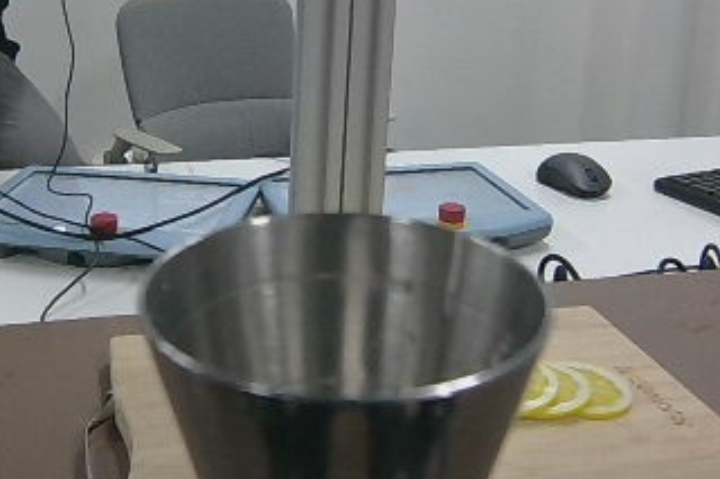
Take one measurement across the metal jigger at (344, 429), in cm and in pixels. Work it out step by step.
Physical size ≈ 4.8 cm
Endpoints: (183, 429), (505, 429)
Apparent size = 505 − 183 = 322 px
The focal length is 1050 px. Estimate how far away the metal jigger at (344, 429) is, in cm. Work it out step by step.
Distance from the camera = focal length × physical size ÷ apparent size = 1050 × 4.8 ÷ 322 = 15.7 cm
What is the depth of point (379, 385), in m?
0.199
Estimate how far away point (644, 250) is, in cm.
114.2
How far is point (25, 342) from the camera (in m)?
0.685
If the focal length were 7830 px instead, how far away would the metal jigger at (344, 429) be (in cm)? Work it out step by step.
Distance from the camera = focal length × physical size ÷ apparent size = 7830 × 4.8 ÷ 322 = 116.7 cm
